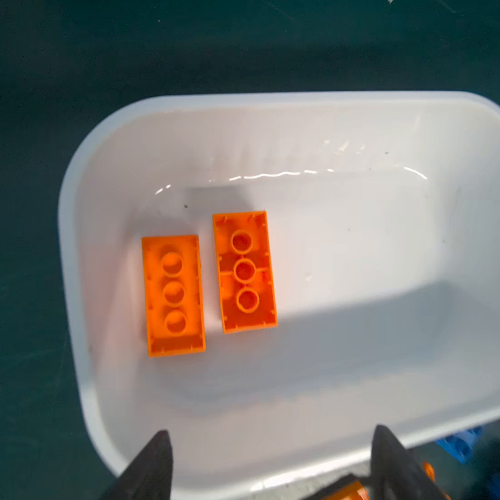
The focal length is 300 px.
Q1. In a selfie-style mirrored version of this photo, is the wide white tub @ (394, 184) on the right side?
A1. No

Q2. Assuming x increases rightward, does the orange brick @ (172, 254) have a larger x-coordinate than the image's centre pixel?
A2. No

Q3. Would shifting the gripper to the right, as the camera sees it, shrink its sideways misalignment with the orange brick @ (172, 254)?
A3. No

